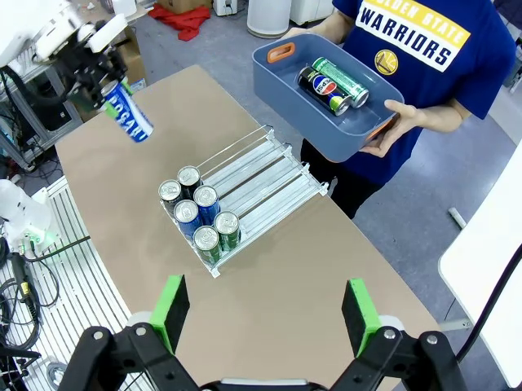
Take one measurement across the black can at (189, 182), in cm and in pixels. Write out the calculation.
Physical span ≈ 4.4 cm
Opposite edges: (181, 185), (200, 179)
Apparent span = sqrt((200 - 181)^2 + (185 - 179)^2) = 20 px
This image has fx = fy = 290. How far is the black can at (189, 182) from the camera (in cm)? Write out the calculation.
Depth = focal length * physical span / apparent span = 290 * 4.4 / 20 = 63.8 cm
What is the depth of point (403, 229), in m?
1.76
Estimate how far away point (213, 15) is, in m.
2.54
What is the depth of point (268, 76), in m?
0.54
